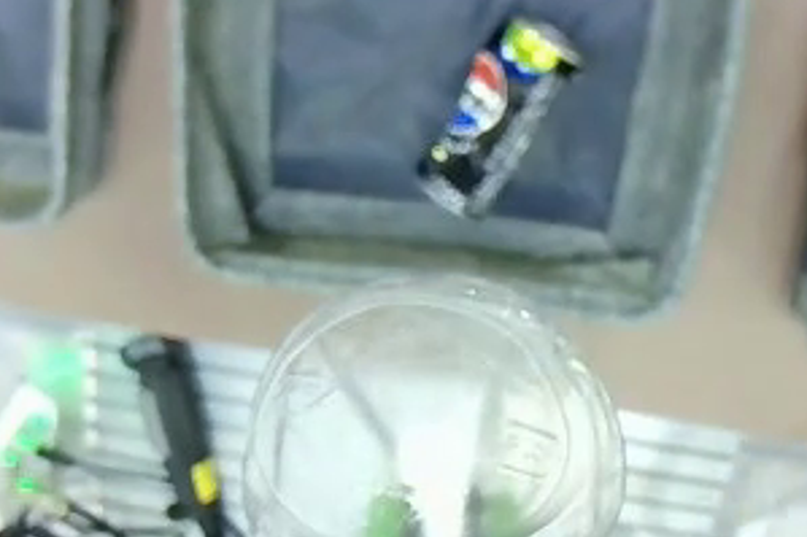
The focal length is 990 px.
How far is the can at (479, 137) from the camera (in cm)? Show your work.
Actual span ≈ 11.8 cm
Opposite edges: (438, 204), (549, 25)
Span in pixels = √((549 − 438)² + (204 − 25)²) = 211 px
Distance from the camera = focal length × actual span / span in pixels = 990 × 11.8 / 211 = 55.4 cm
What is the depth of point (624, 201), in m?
0.576
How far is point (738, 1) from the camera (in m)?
0.448
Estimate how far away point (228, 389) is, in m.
0.858
